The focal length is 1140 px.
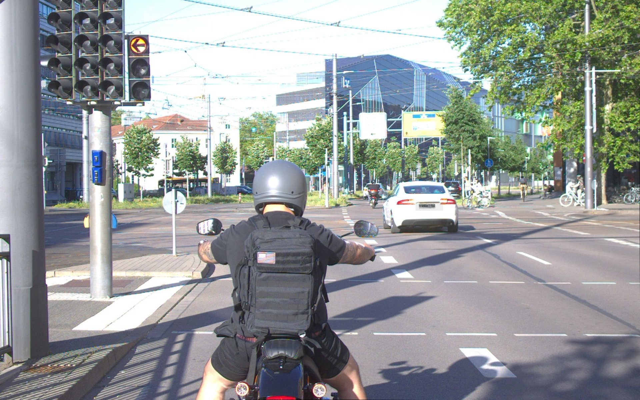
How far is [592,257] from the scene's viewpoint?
22.5m

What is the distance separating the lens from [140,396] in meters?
8.07

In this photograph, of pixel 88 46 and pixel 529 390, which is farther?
pixel 88 46

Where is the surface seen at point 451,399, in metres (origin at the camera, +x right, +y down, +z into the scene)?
(0.94, 1.42, 8.02)

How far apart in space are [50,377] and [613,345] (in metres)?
5.37

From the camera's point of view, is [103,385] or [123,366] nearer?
[103,385]

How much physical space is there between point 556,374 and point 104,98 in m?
6.96

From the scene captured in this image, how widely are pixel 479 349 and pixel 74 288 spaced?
683 cm

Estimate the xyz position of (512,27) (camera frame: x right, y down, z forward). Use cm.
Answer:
(1062, -913, 6220)

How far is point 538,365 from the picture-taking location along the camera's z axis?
374 inches

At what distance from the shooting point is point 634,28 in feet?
205

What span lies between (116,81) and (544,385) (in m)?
7.14

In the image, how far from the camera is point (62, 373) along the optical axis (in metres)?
8.36

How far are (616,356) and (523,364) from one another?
40.4 inches

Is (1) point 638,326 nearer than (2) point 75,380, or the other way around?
(2) point 75,380

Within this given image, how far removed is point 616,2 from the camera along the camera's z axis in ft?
203

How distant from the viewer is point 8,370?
8331mm

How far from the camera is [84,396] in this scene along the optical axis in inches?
305

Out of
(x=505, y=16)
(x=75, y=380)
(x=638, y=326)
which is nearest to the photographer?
(x=75, y=380)

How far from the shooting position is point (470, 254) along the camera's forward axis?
22746mm

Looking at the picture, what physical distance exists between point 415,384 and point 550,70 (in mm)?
58626

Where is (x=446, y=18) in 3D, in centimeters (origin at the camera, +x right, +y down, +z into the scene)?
(802, -1096, 7100)

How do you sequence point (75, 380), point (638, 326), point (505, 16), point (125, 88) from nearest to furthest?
point (75, 380) < point (638, 326) < point (125, 88) < point (505, 16)
